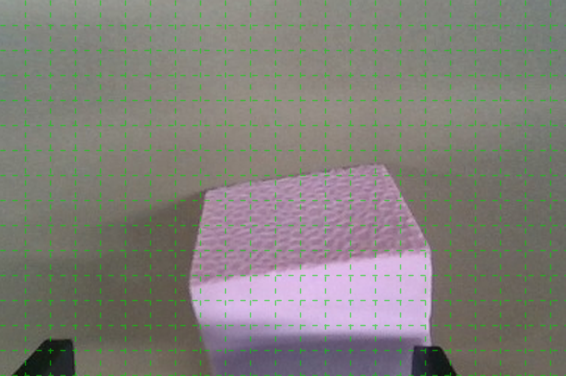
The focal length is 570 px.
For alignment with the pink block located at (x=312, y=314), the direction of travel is right.
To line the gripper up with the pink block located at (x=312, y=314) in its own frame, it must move 25 mm up.
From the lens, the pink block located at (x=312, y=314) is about 144 mm away.
